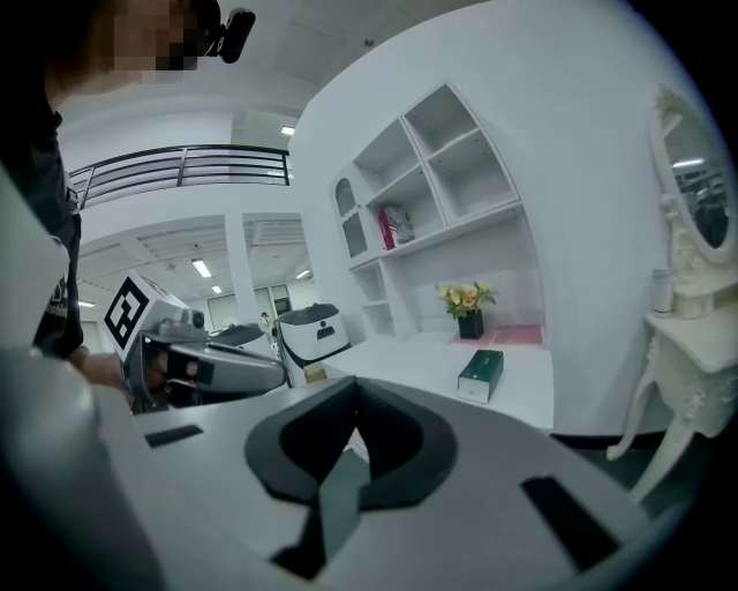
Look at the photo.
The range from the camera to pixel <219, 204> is 154.9 centimeters.
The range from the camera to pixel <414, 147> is 63.9 centimeters.
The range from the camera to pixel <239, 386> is 11.7 centimeters.
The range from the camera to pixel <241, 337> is 102.0 centimeters.
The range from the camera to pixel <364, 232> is 98.3 centimeters.
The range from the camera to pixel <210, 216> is 149.3 centimeters.
